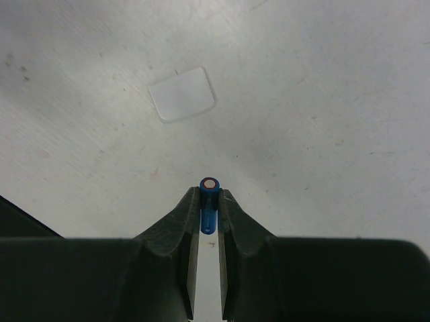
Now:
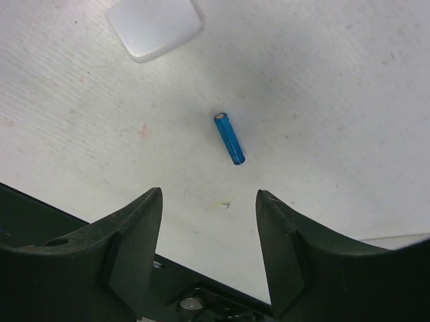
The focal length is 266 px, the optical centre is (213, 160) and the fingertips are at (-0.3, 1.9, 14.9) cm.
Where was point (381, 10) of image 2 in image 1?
[334, 110]
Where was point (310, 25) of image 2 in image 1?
[288, 114]
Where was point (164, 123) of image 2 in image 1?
[172, 169]
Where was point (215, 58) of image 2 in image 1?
[220, 127]
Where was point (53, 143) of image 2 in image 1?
[76, 175]
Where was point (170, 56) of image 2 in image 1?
[188, 121]
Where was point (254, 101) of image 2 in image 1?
[245, 161]
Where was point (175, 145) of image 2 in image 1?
[177, 188]
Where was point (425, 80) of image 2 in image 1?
[364, 160]
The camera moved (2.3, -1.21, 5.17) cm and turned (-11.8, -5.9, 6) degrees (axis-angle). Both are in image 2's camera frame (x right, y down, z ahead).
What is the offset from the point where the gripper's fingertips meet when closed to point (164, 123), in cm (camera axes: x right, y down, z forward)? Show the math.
Same point in image 1: (172, 169)
Lens distortion: small
With the camera's turn undone = (172, 169) rotated by (11.8, 5.9, -6) degrees = (198, 117)
Parallax in x = 198 − 164 = 34 px
Pixels from centre = 198 − 213 = -15 px
Depth = (focal length × move right − pixels from centre × move ahead) / parallax = (266 × 2.3 − (-15) × 5.17) / 34 = (611.8 − (-77.55)) / 34 = 689.35 / 34 = 20.3 cm
Right of the camera = (x − centre x) × depth / focal length = (164 − 213) × 20.3 / 266 = -3.7 cm
Down from the camera = (y − centre y) × depth / focal length = (123 − 160) × 20.3 / 266 = -2.8 cm
Offset = (right, down, depth) − fingertips = (-3.7, -2.8, 20.3) − (-0.3, 1.9, 14.9) = (-3.4, -4.7, 5.4) cm
Would closing now pinch that exact spot? no
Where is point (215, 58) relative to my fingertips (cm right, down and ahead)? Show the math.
Same point in image 1: (220, 127)
Lens distortion: small
With the camera's turn undone = (220, 127) rotated by (11.8, 5.9, -6) degrees = (242, 67)
Parallax in x = 242 − 215 = 27 px
Pixels from centre = 242 − 213 = 29 px
Depth = (focal length × move right − pixels from centre × move ahead) / parallax = (266 × 2.3 − 29 × 5.17) / 27 = (611.8 − 149.93) / 27 = 461.87 / 27 = 17.1 cm
Right of the camera = (x − centre x) × depth / focal length = (215 − 213) × 17.1 / 266 = 0.1 cm
Down from the camera = (y − centre y) × depth / focal length = (58 − 160) × 17.1 / 266 = -6.6 cm
Offset = (right, down, depth) − fingertips = (0.1, -6.6, 17.1) − (-0.3, 1.9, 14.9) = (0.4, -8.5, 2.2) cm
Would closing now pinch that exact spot? no
